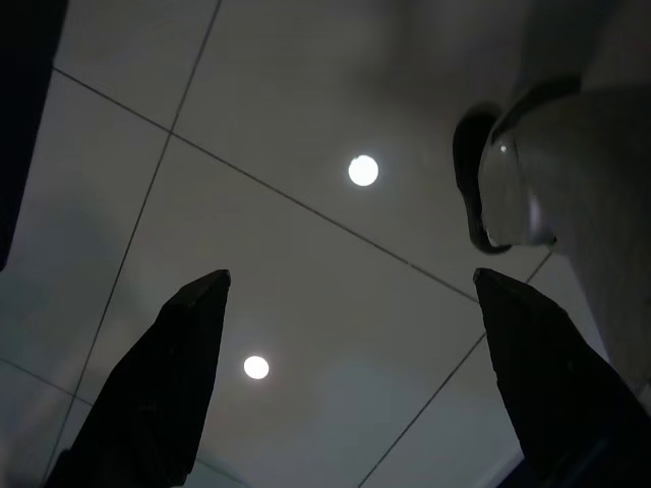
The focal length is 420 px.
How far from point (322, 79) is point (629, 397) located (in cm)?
54.1

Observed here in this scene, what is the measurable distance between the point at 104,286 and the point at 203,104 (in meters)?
0.37

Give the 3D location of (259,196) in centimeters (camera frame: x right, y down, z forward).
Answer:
(-10.2, -6.8, 61.8)

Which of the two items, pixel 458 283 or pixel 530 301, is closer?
pixel 530 301

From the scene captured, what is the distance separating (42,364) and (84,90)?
547 millimetres

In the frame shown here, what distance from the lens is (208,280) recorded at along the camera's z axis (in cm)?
10.8

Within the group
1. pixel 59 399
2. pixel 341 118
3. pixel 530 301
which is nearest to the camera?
pixel 530 301

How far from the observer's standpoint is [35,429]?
85.1cm

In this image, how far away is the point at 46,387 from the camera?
0.82m

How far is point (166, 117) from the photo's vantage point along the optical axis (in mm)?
597

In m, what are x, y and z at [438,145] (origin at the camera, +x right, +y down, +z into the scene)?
(0.147, -0.129, 0.554)

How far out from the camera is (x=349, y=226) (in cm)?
61.5

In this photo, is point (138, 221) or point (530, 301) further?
point (138, 221)

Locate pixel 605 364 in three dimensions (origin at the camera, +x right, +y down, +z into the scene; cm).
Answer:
(5.0, 2.2, 7.4)

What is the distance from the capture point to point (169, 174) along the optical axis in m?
0.62

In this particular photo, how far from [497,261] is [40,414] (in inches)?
36.42

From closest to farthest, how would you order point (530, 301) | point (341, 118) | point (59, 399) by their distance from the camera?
point (530, 301)
point (341, 118)
point (59, 399)

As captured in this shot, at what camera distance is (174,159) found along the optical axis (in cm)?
61.6

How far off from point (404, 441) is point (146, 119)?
0.67 metres

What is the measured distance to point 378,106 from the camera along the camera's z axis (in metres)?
0.55

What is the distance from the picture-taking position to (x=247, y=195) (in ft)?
2.03

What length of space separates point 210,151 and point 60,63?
0.24 meters

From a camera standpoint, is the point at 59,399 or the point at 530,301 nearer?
the point at 530,301
